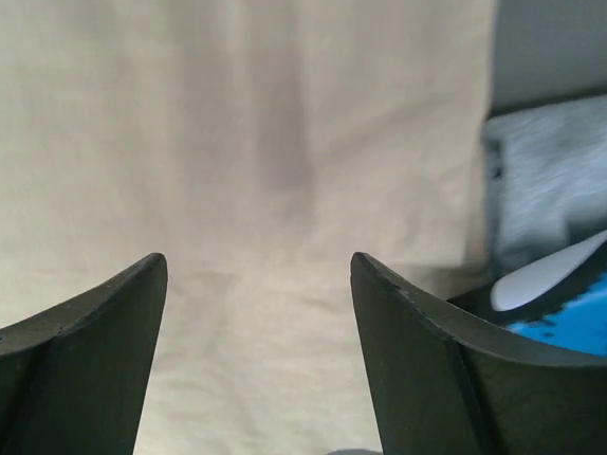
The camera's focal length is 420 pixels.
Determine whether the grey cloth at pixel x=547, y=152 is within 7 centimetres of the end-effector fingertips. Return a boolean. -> False
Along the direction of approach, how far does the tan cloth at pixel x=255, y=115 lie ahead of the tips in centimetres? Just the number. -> 7.5
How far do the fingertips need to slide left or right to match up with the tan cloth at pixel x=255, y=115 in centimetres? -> 0.2 left
